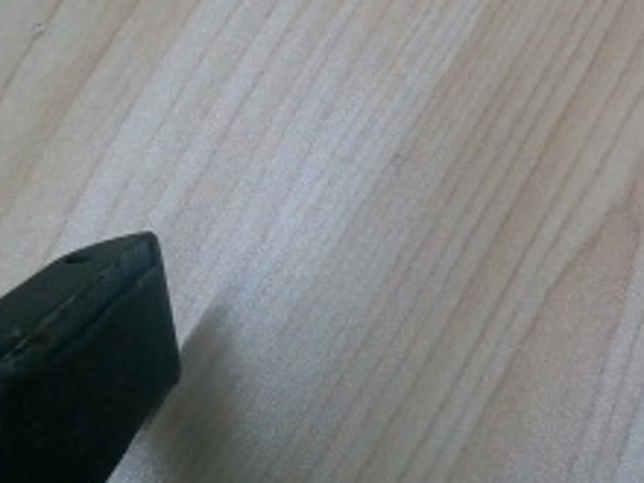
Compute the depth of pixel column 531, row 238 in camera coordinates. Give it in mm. about 100 mm
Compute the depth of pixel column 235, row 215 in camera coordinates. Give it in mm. about 110 mm
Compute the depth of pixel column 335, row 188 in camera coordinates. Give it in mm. about 110 mm
